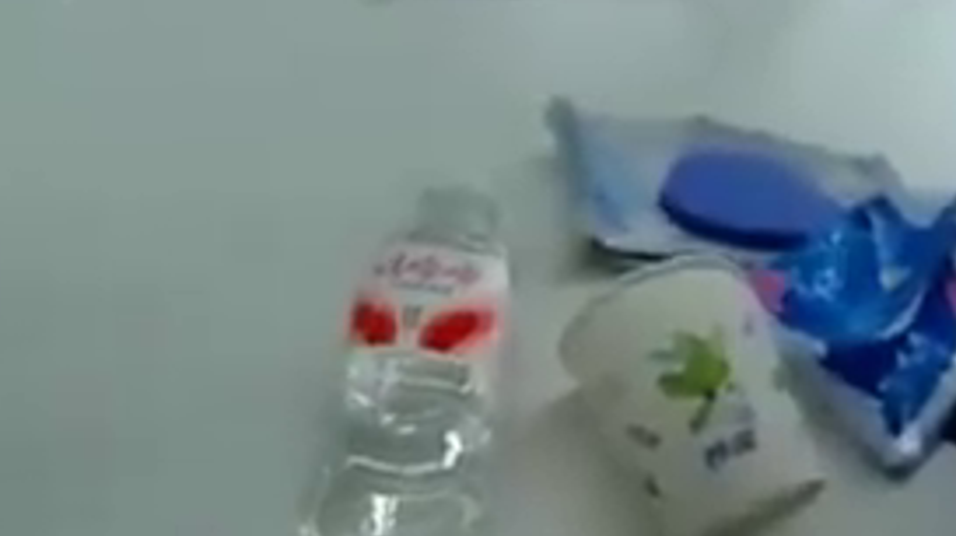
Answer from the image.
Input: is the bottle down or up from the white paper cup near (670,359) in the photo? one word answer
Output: down
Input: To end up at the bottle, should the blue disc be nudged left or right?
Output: left
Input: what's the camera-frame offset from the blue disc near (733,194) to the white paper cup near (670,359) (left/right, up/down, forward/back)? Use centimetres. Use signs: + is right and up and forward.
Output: [-5.3, -7.0, -15.3]
